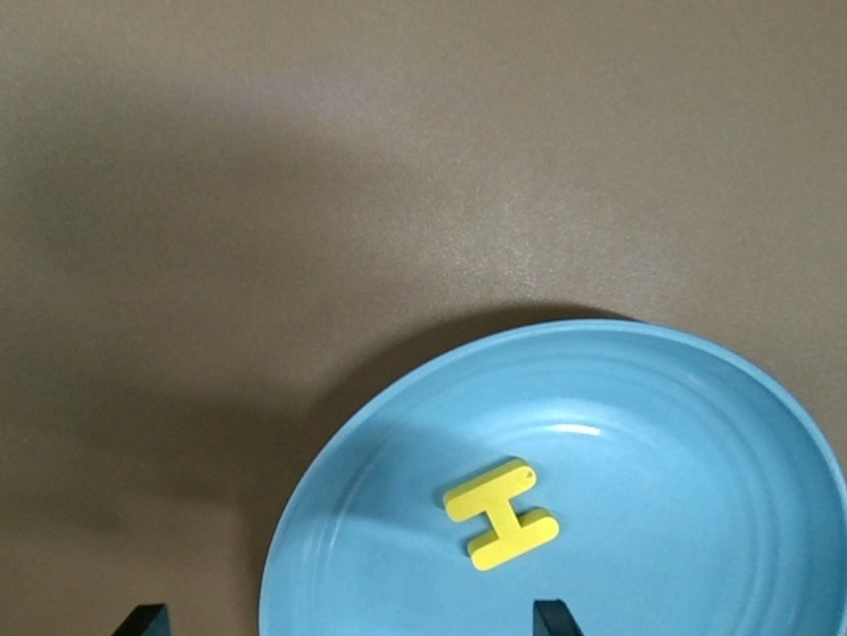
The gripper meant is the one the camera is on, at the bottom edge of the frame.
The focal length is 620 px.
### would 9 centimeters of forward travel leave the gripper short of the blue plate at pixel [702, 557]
no

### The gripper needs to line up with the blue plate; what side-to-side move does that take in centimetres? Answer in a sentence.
The left-right offset of the blue plate with respect to the end effector is 12.2 centimeters right.

